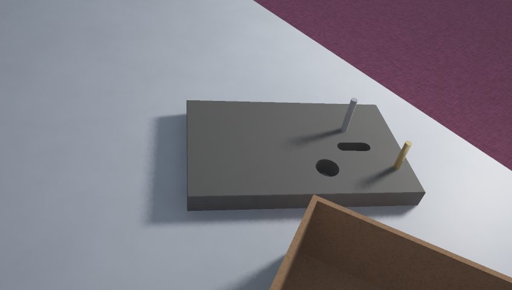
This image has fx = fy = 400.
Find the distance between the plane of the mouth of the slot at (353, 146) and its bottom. 0.9 centimetres
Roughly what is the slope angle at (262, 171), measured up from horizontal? 0°
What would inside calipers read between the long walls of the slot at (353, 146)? 1.1 centimetres
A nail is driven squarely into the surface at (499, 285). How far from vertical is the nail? 90°
